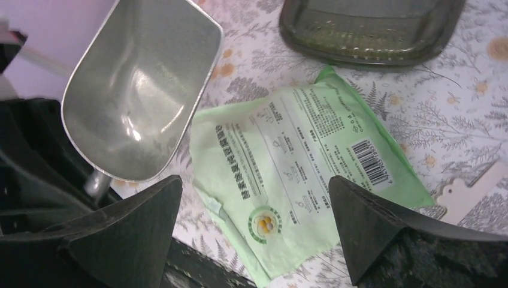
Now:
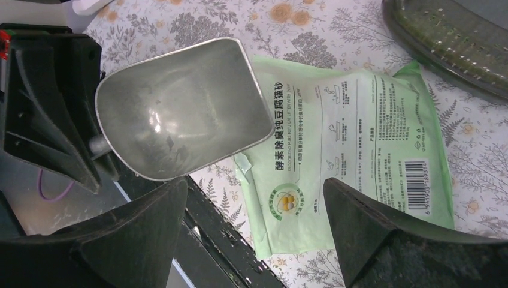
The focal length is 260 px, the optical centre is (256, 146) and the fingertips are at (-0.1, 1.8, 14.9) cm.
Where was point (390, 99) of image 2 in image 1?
[314, 102]
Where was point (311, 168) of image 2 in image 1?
[274, 185]
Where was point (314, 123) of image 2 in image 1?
[259, 146]
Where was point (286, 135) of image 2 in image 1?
[240, 166]
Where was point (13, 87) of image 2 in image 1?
out of view
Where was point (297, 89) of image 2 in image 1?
[235, 125]
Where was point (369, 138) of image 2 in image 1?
[312, 139]
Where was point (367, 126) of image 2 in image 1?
[306, 130]
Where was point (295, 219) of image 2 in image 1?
[279, 237]
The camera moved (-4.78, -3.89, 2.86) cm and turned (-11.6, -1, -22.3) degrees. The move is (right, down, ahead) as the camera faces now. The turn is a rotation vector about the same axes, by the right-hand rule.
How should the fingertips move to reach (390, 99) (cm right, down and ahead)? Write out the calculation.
Match in image 1: (314, 102)
Lens distortion: small
Without the rotation = (314, 102) rotated by (11.6, 1, 22.3) degrees = (345, 75)
Parallax in x = 345 − 390 = -45 px
Pixels from centre = 345 − 256 = 89 px
Depth = (focal length × move right − pixels from centre × move ahead) / parallax = (260 × (-4.78) − 89 × 2.86) / (-45) = (-1242.8 − 254.54) / (-45) = -1497.34 / (-45) = 33.3 cm
Right of the camera ≈ 17.3 cm
Down from the camera ≈ -6.1 cm
From the fingertips = (right, down, depth) − fingertips = (17.3, -6.1, 33.3) − (-0.1, 1.8, 14.9) = (17.4, -7.9, 18.4) cm
Would the fingertips close on that exact spot? no
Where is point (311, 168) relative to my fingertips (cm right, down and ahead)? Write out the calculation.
Match in image 1: (274, 185)
Lens distortion: small
Without the rotation = (274, 185) rotated by (11.6, 1, 22.3) degrees = (272, 138)
Parallax in x = 272 − 311 = -39 px
Pixels from centre = 272 − 256 = 16 px
Depth = (focal length × move right − pixels from centre × move ahead) / parallax = (260 × (-4.78) − 16 × 2.86) / (-39) = (-1242.8 − 45.76) / (-39) = -1288.56 / (-39) = 33.0 cm
Right of the camera = (x − centre x) × depth / focal length = (311 − 256) × 33.0 / 260 = 7.0 cm
Down from the camera = (y − centre y) × depth / focal length = (168 − 146) × 33.0 / 260 = 2.8 cm
From the fingertips = (right, down, depth) − fingertips = (7.0, 2.8, 33.0) − (-0.1, 1.8, 14.9) = (7.1, 1.0, 18.1) cm
Would the fingertips close on that exact spot? no
